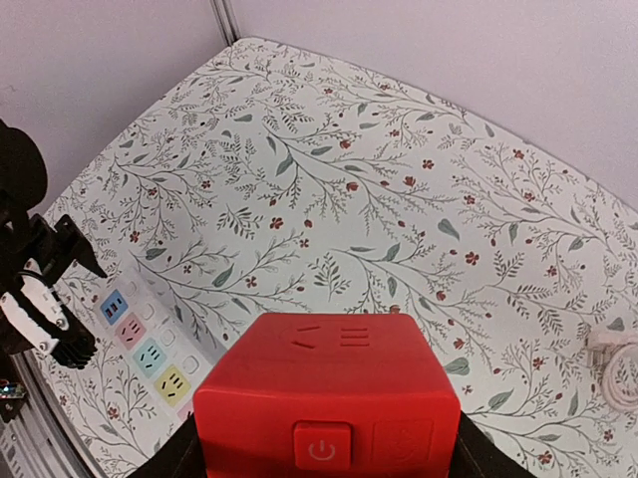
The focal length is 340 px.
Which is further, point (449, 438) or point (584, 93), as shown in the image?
point (584, 93)

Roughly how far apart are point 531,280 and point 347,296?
8.57 inches

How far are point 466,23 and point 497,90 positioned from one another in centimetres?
10.7

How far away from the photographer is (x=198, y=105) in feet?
1.793

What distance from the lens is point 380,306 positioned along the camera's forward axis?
35.1 cm

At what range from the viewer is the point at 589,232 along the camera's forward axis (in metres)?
0.358

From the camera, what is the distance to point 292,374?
7.4 centimetres

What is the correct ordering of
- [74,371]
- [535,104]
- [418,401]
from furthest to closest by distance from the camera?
[535,104], [74,371], [418,401]

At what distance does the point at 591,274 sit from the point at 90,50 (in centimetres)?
84.8

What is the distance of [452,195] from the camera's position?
40.5 cm

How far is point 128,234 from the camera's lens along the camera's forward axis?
43.2 cm

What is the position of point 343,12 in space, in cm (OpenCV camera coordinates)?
(3.7, -36.8, 47.3)

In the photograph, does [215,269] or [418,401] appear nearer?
[418,401]

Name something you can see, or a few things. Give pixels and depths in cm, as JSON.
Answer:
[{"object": "cube", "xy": [329, 369], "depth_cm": 7.6}, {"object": "strip", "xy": [151, 344], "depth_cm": 32.3}]

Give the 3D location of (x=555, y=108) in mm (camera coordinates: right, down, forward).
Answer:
(320, -176, 364)

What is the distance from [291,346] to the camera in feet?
0.303

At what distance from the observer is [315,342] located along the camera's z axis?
0.313 ft

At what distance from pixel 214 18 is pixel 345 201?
0.551m
